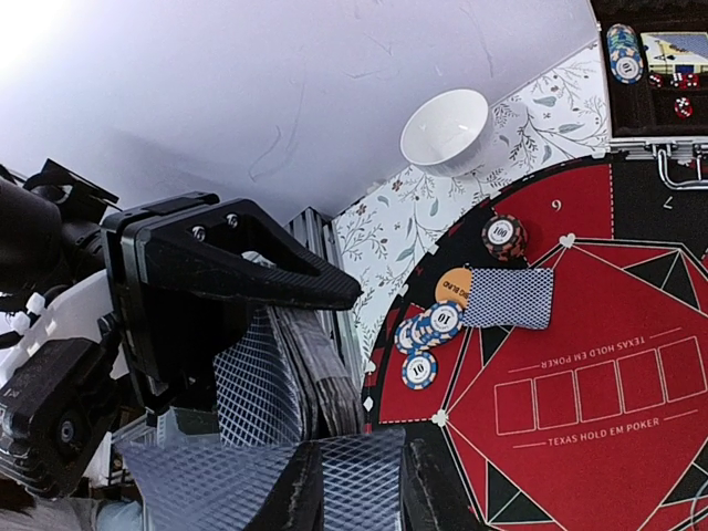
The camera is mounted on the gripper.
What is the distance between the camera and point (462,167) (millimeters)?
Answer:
402
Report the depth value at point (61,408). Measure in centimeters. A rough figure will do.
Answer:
8
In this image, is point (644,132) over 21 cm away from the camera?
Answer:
yep
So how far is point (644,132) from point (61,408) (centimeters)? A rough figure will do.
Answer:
44
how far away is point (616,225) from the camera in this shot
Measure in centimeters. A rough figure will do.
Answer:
29
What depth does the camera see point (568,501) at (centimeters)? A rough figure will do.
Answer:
22
